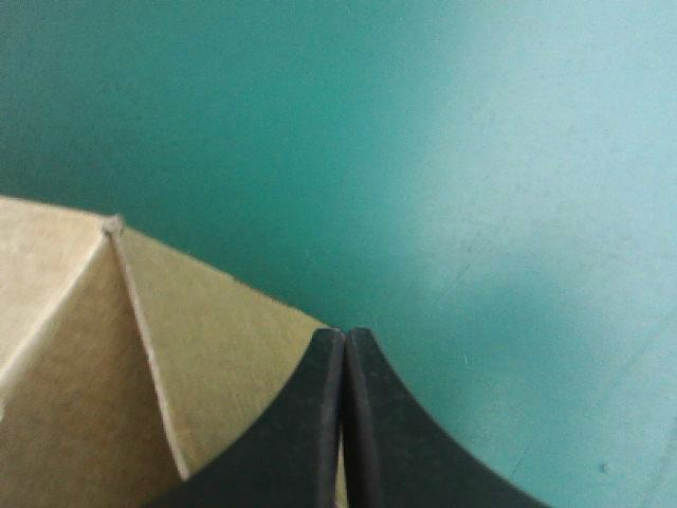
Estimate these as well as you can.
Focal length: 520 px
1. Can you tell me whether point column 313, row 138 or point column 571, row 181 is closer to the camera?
point column 571, row 181
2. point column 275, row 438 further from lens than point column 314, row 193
nope
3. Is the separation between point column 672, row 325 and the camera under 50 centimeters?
yep
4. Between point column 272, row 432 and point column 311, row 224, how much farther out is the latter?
22.1 centimeters
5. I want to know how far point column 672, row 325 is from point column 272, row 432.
22.7 centimeters
